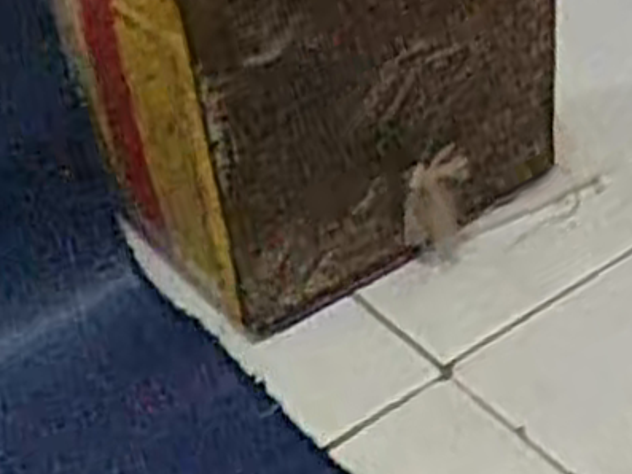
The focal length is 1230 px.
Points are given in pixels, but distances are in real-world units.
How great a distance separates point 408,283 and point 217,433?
171mm

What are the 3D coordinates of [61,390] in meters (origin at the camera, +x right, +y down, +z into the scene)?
(-0.139, 0.084, 0.672)

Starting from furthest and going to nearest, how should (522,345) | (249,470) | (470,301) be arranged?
(470,301)
(522,345)
(249,470)

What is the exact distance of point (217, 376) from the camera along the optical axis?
67.0cm

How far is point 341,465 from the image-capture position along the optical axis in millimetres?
630

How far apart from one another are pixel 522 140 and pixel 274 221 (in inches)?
7.03

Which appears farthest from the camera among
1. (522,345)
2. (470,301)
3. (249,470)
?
(470,301)

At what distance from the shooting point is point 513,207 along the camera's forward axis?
2.546 ft

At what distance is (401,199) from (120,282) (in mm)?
170

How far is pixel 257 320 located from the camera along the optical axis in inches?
27.78

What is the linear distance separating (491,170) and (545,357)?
13.2 cm

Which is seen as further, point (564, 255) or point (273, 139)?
point (564, 255)

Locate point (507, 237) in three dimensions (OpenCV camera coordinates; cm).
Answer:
(12.0, 0.0, 77.2)

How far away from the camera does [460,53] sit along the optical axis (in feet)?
2.256

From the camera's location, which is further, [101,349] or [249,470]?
[101,349]

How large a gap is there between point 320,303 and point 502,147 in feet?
0.487

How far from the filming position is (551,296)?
2.352 ft

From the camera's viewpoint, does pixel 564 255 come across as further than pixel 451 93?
Yes

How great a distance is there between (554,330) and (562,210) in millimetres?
121

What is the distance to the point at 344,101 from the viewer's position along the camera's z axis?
0.661 meters

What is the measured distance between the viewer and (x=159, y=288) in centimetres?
72.7

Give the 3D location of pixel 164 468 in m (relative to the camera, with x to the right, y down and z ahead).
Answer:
(-0.076, 0.116, 0.619)

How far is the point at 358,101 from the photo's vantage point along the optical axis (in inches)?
26.24
